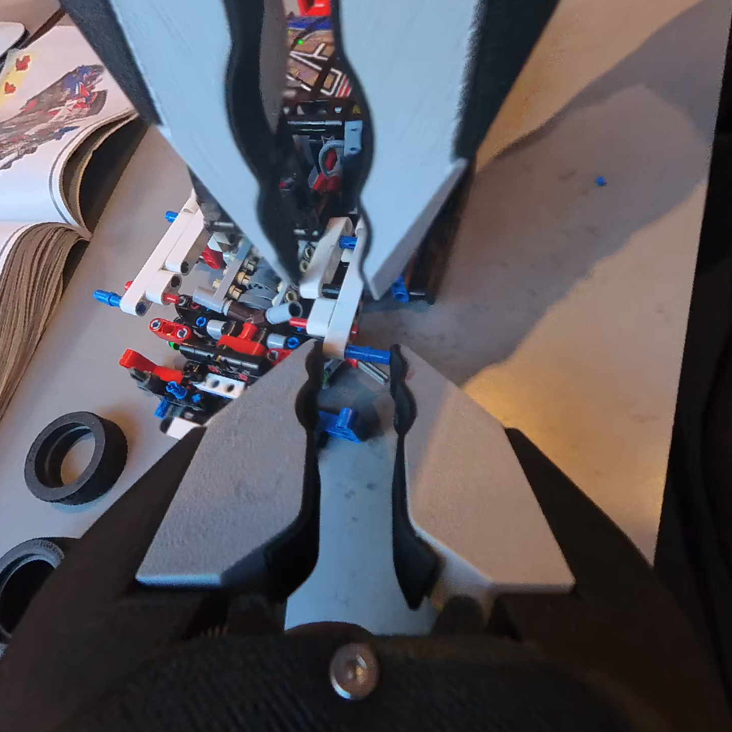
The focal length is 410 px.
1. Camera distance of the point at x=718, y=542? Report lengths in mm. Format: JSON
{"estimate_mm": 216}
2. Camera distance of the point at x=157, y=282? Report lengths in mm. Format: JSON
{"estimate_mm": 168}
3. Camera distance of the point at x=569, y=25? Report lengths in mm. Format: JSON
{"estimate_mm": 273}
